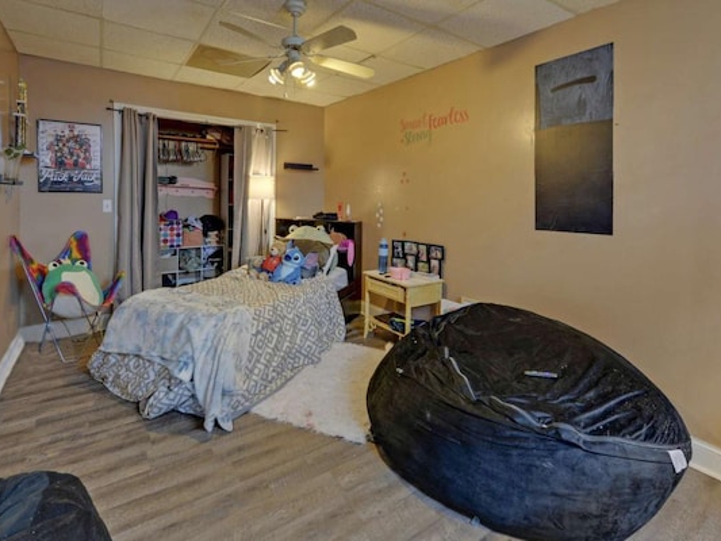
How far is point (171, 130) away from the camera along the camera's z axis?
4.98m

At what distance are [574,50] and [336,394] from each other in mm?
2714

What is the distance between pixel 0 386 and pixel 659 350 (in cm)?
409

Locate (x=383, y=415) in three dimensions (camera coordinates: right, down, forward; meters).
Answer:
(0.11, 0.71, 2.16)

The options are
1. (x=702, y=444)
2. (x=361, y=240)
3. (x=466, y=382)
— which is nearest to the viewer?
(x=466, y=382)

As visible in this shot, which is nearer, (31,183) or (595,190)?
(595,190)

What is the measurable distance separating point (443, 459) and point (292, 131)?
4.31 m

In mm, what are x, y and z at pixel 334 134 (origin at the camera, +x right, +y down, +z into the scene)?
(-311, -1629, 5256)

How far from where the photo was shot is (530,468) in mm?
1660

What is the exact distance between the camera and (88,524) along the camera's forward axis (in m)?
1.07

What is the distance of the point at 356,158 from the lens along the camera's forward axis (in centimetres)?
492

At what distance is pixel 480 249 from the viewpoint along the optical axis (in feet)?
11.6

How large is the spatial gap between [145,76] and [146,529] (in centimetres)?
400

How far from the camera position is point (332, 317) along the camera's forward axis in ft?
12.7

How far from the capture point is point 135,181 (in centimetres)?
416

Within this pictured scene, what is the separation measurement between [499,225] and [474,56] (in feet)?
4.48

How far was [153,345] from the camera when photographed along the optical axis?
2660 millimetres

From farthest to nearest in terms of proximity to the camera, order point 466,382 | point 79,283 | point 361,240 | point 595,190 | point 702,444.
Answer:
point 361,240 > point 79,283 > point 595,190 > point 702,444 > point 466,382

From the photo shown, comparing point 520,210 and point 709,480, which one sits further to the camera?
point 520,210

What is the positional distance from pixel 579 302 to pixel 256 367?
6.95ft

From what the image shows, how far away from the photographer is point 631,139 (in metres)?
2.58

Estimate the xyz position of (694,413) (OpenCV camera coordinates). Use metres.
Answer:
(1.78, 0.76, 2.38)

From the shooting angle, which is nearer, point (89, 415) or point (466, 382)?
point (466, 382)
